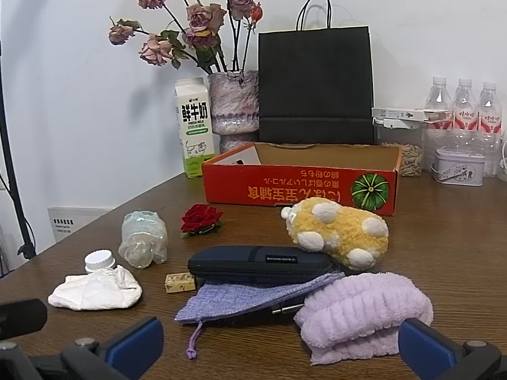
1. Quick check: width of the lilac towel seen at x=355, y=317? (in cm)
Probably around 6.4 cm.
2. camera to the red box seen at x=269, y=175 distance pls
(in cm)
It's 57.3 cm away.
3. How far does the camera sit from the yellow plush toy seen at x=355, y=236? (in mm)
342 mm, roughly.
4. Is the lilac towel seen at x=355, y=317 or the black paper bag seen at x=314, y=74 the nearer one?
the lilac towel
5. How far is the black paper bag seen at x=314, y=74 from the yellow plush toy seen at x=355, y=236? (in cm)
The distance is about 51.1 cm.
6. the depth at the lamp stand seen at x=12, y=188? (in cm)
Depth: 76.3 cm.
